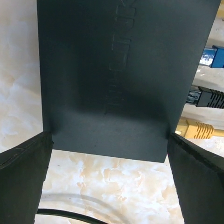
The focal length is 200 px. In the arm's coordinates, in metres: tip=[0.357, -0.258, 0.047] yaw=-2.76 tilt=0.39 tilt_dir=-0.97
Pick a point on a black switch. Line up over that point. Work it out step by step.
Black switch: at (112, 70)
Where the gripper would land: (108, 135)
Gap right in the picture ≈ 0.003 m
Gap up in the picture ≈ 0.051 m
Picture right, in the arm's axes = (cos(yaw), sin(yaw)) = (cos(-2.76), sin(-2.76)) = (-0.928, -0.372)
Picture up, in the arm's axes = (-sin(yaw), cos(yaw)) = (0.372, -0.928)
Move = gap right · picture right + gap up · picture up = 0.003 · (-0.928, -0.372) + 0.051 · (0.372, -0.928) = (0.016, -0.048) m
Target = tip + move = (0.357, -0.258) + (0.016, -0.048) = (0.373, -0.306) m
Distance to move = √(0.016² + (-0.048)²) = 0.051 m
Lined up already (within 0.02 m)? 0.051 ≥ 0.02, so no
